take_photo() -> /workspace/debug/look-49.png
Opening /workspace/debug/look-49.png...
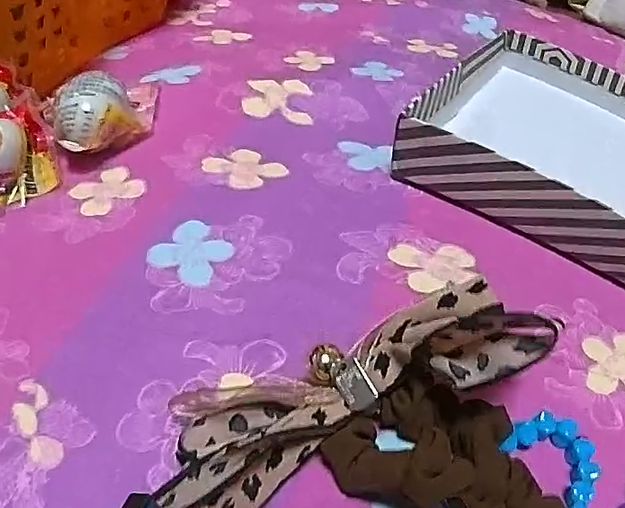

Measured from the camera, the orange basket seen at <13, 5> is 0.296m away.
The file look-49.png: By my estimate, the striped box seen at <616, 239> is 0.236m from the camera.
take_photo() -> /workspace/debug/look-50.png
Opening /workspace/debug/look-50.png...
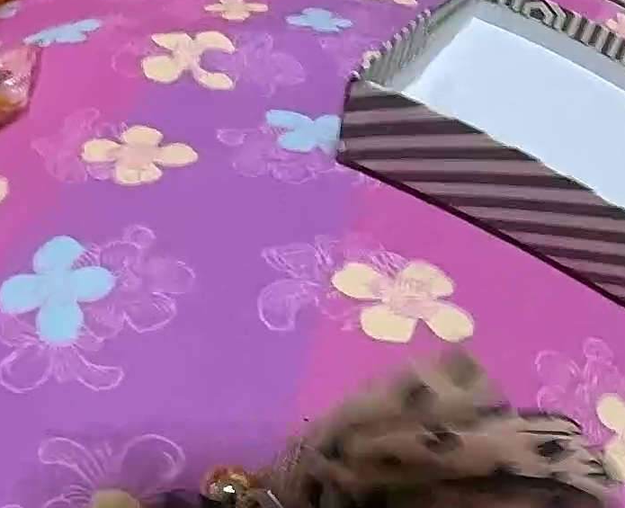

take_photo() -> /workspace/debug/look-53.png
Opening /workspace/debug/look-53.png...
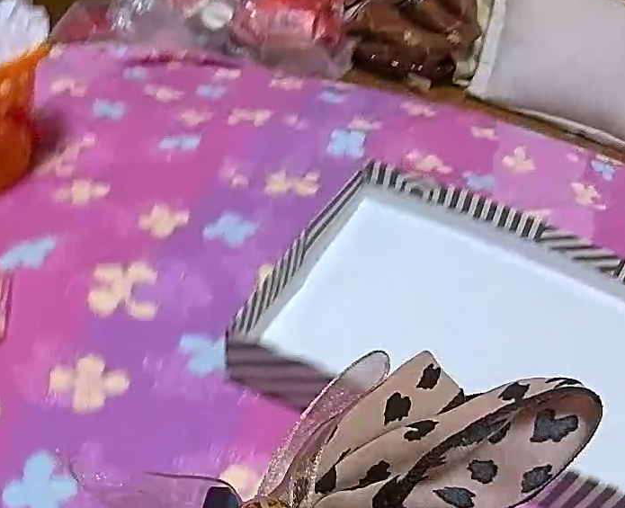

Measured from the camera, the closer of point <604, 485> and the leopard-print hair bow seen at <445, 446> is the leopard-print hair bow seen at <445, 446>.
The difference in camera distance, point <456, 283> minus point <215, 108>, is -0.229m.
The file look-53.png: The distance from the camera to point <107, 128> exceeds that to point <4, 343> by 0.240m.
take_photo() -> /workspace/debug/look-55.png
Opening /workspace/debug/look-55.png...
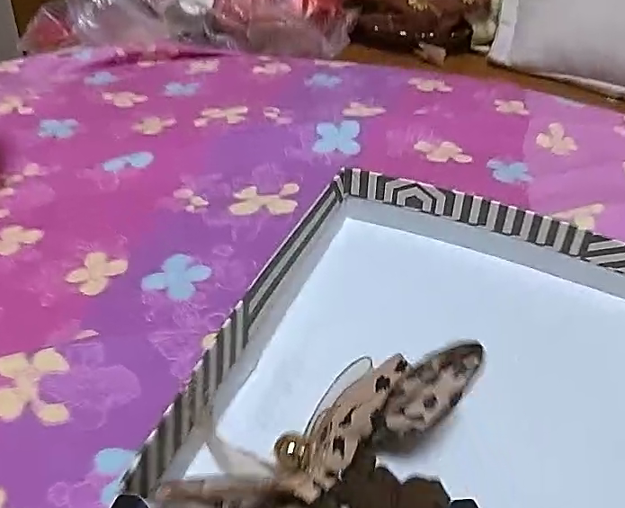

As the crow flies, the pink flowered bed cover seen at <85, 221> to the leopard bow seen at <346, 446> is 0.257m.
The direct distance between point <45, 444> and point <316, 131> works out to 0.319m.
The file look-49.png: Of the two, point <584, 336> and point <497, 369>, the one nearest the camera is point <497, 369>.
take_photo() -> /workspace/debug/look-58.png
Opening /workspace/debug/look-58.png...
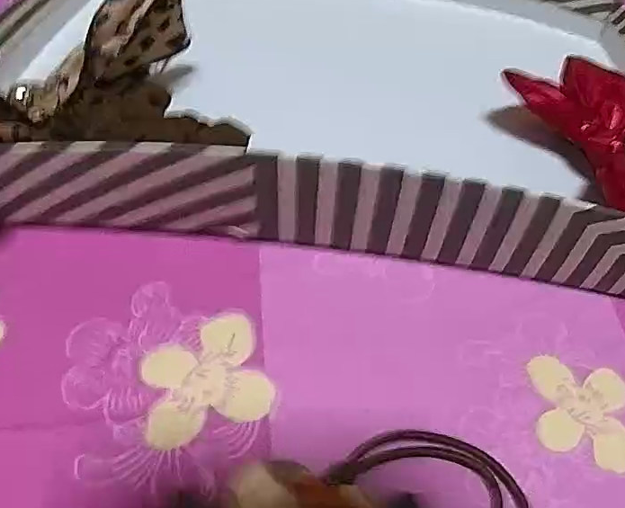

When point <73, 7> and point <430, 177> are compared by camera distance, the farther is point <73, 7>.
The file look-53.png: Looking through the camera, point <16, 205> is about 0.421m away.
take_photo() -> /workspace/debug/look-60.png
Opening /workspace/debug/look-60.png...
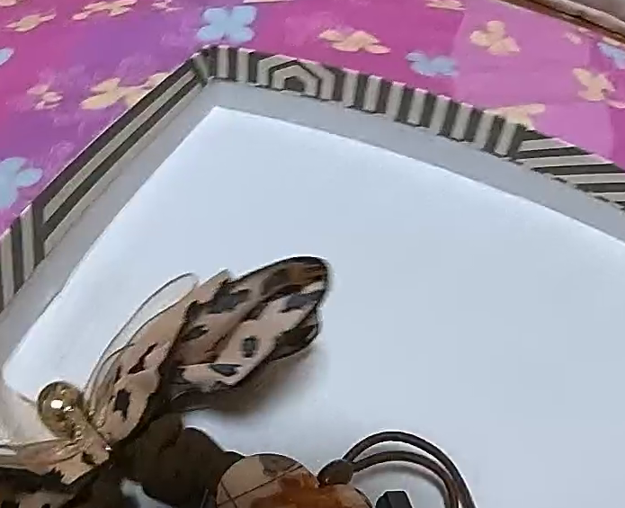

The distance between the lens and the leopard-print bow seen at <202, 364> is 0.128m.
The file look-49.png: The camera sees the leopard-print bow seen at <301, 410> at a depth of 0.167m.
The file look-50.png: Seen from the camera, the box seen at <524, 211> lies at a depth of 0.189m.
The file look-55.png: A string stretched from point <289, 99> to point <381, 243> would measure 0.252m.
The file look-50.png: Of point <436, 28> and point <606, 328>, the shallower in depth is point <606, 328>.
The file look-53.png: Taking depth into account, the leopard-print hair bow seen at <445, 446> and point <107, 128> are 0.522m apart.
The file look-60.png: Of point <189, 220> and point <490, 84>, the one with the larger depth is point <490, 84>.
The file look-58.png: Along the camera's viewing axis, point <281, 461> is 0.124m out.
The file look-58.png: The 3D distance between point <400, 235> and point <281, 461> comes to 0.076m.
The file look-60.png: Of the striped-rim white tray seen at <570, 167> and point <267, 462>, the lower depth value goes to point <267, 462>.
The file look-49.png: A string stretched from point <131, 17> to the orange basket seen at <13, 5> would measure 0.157m.
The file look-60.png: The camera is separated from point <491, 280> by 0.208m.
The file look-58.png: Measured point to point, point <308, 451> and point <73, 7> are 0.290m apart.
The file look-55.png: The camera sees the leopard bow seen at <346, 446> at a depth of 0.190m.
